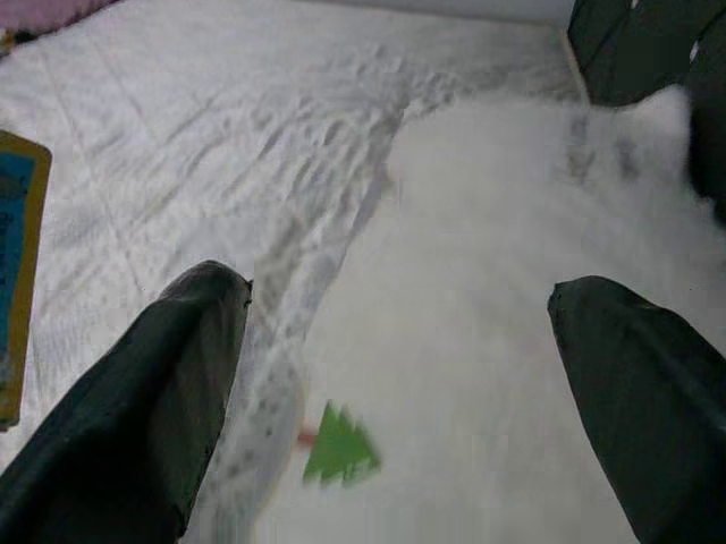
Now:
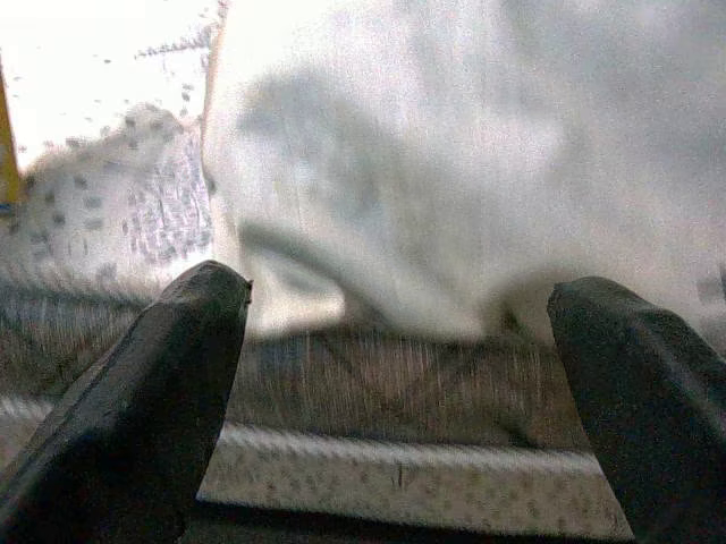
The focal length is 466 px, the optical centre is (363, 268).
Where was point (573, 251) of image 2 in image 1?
out of view
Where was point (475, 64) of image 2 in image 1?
out of view
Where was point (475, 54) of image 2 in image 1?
out of view
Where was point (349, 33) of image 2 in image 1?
out of view
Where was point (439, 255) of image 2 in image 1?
out of view
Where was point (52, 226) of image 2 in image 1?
out of view
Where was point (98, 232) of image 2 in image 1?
out of view
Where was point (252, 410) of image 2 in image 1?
out of view
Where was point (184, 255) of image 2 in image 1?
out of view
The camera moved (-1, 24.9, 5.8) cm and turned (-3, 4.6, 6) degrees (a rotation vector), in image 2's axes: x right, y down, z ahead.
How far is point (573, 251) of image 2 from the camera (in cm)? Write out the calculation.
In image 1: out of view, so can't triangulate
Depth ≈ 12.4 cm
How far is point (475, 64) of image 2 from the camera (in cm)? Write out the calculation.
In image 1: out of view, so can't triangulate
Depth ≈ 12.2 cm
